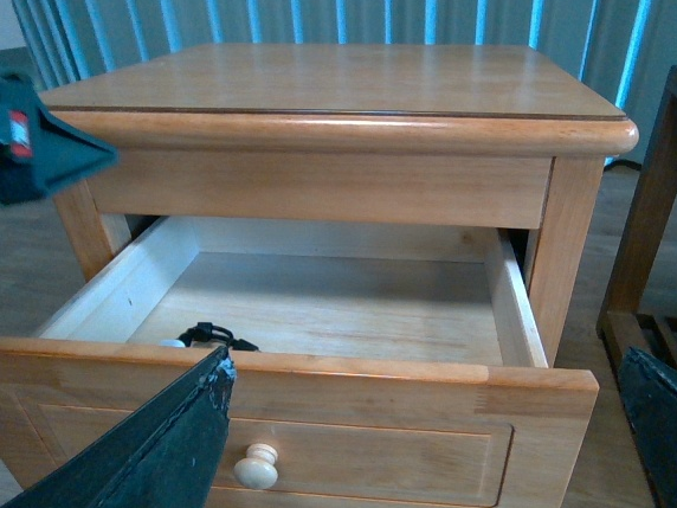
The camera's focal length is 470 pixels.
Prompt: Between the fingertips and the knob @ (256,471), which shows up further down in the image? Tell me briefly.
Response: In the image, the knob @ (256,471) appears further down.

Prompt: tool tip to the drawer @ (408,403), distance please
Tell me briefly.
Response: The drawer @ (408,403) is 16.2 cm away.

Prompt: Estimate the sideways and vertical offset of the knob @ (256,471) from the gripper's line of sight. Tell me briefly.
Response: The move is 7.8 cm left and 17.2 cm down.

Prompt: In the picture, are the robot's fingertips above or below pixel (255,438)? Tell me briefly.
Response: The robot's fingertips appear above pixel (255,438) in the picture.

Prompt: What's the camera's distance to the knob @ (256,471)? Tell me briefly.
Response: I'd say 26.6 cm.

